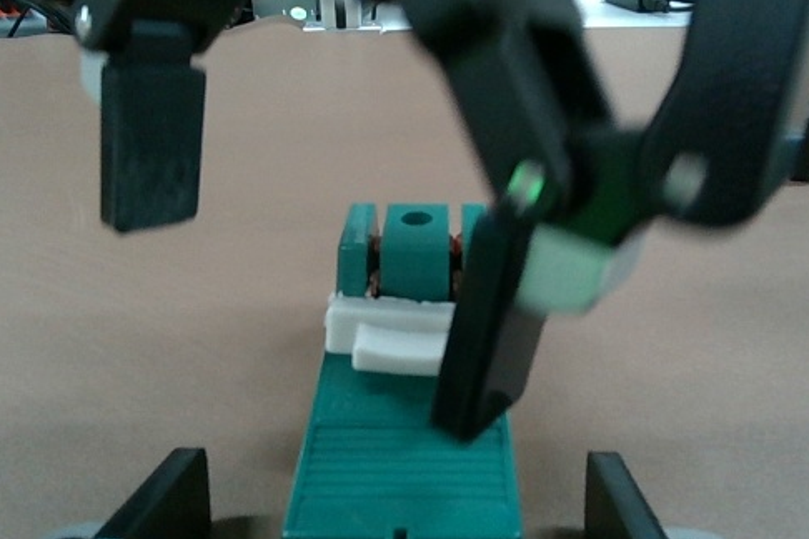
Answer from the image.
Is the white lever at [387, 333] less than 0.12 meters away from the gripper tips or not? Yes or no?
yes
